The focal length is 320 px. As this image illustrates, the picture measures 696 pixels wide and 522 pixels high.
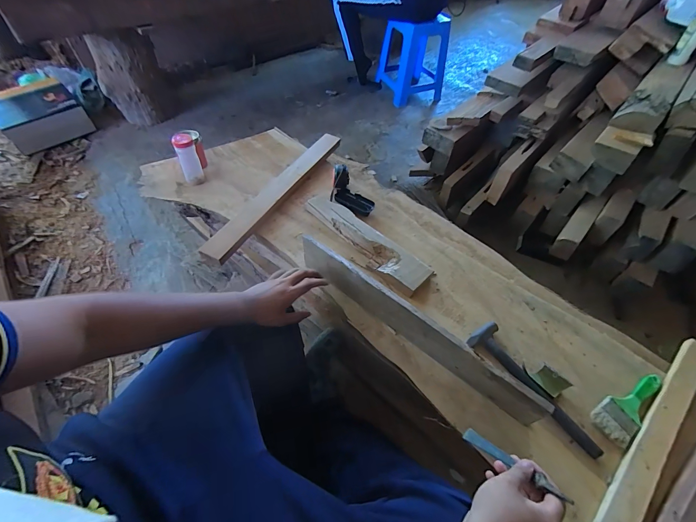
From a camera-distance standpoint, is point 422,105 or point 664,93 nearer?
point 664,93

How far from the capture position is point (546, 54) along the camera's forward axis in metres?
1.195

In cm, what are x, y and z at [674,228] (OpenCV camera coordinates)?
(107.3, -10.9, 105.6)

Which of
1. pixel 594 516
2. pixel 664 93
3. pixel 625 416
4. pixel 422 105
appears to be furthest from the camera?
pixel 422 105

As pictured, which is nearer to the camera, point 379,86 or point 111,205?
point 111,205

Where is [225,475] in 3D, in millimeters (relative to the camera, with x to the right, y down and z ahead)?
(-152, 265, 398)

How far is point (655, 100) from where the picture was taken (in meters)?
0.958

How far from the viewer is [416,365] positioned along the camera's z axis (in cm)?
63.3

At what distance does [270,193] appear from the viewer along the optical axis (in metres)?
0.866

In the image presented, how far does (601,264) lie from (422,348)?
3.237ft

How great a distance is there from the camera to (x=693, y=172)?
3.102 feet

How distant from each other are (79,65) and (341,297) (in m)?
2.135

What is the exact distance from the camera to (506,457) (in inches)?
17.96

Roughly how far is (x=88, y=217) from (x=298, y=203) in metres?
1.122

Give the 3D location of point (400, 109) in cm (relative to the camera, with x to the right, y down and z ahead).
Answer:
(33.8, -97.4, 205.6)

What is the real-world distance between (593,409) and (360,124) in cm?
185.1

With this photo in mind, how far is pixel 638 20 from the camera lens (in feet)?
3.679

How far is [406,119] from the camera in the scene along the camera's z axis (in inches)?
78.32

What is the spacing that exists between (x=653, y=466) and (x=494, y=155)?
1.246 meters

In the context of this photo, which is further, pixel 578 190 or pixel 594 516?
pixel 578 190

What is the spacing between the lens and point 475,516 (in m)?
0.373

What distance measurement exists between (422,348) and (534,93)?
3.959 ft

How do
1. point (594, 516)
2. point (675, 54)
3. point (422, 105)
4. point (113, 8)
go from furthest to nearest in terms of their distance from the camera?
point (422, 105) → point (113, 8) → point (675, 54) → point (594, 516)
